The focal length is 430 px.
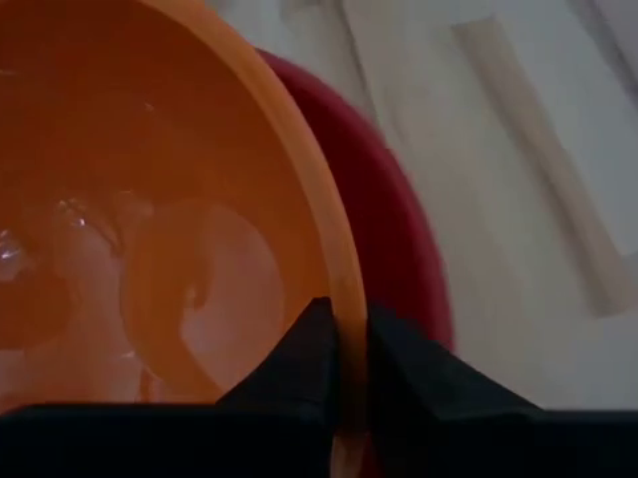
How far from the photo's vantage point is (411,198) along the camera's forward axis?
138 mm

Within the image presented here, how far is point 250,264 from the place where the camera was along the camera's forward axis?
149mm

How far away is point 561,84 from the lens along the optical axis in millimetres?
261

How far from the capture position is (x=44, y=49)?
0.15 metres

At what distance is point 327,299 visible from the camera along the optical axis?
102mm

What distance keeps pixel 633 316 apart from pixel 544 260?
4.5 cm

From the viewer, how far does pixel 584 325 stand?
0.21 metres

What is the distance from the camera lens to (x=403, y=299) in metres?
0.13

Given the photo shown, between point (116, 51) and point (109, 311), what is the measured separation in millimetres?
98

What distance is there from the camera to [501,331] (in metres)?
0.22

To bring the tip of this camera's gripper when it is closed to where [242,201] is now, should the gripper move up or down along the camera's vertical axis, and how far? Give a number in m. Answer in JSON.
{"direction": "up", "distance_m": 0.032}

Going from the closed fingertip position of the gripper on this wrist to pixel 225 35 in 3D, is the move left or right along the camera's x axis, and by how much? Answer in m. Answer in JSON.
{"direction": "left", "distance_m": 0.028}

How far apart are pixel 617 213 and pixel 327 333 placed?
0.21 m

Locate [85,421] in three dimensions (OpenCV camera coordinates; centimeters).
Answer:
(-1.9, 1.5, 3.4)

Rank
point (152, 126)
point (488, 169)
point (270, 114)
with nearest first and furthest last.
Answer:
point (270, 114)
point (152, 126)
point (488, 169)

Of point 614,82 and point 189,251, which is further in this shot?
point 614,82

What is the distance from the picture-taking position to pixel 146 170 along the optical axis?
16.2cm

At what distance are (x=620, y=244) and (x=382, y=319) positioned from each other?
0.19 metres

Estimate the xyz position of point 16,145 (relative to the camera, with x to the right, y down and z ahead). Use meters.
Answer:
(-0.122, -0.038, 0.168)

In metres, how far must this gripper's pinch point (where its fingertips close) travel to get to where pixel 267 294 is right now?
0.04

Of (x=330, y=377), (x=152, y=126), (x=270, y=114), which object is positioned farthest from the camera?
(x=152, y=126)

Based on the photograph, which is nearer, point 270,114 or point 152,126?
point 270,114

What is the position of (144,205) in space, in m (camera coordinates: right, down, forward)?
(-0.068, -0.013, 0.165)

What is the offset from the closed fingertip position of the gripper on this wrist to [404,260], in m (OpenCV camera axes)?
(0.020, -0.012, 0.023)

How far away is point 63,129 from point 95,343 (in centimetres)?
8.5

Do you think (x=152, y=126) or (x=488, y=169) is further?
(x=488, y=169)

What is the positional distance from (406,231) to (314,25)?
0.25 meters
